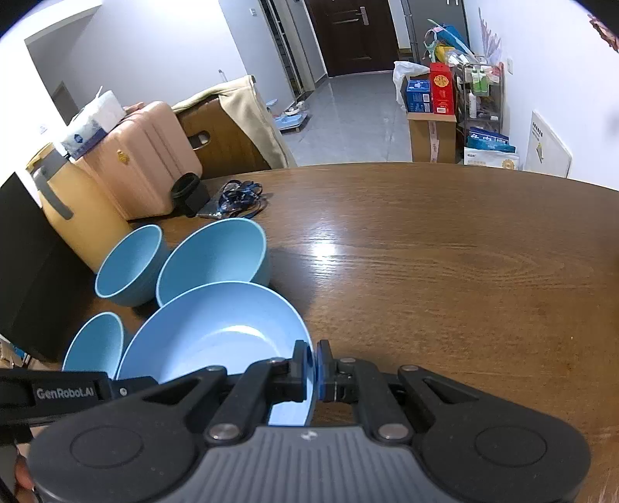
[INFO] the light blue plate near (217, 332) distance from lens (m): 0.19
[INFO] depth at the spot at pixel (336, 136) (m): 2.24
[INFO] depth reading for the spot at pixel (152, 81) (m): 2.14
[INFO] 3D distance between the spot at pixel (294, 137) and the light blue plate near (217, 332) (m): 2.63
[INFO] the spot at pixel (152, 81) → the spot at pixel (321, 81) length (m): 2.56
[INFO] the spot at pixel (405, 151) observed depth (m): 1.84
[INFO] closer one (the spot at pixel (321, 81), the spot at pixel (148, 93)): spot at pixel (148, 93)
